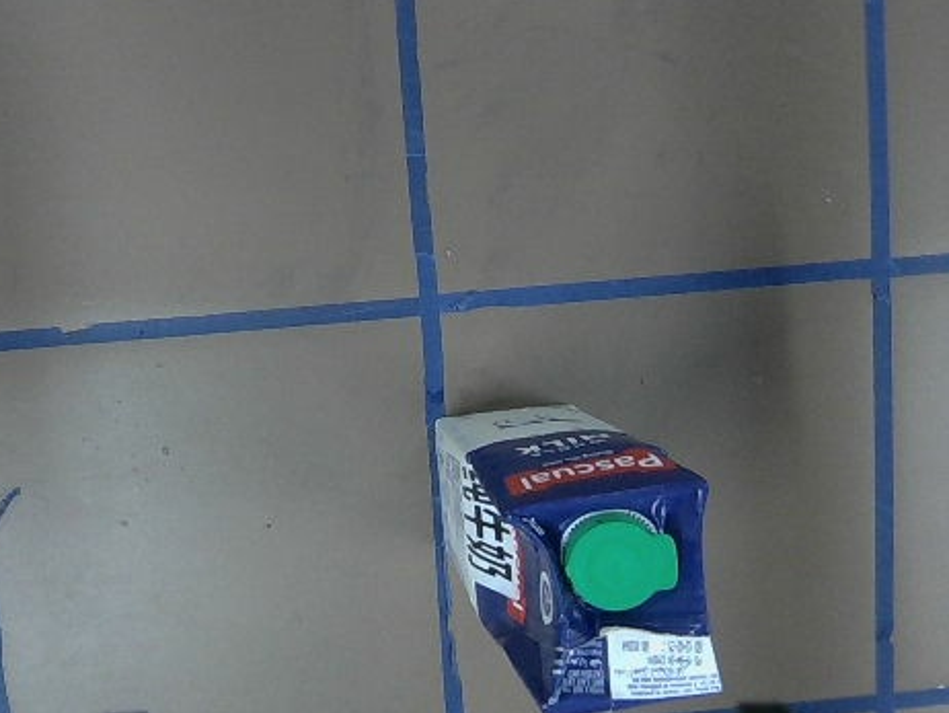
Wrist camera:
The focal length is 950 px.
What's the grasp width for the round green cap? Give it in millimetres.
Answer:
For the round green cap, the width is 37 millimeters.
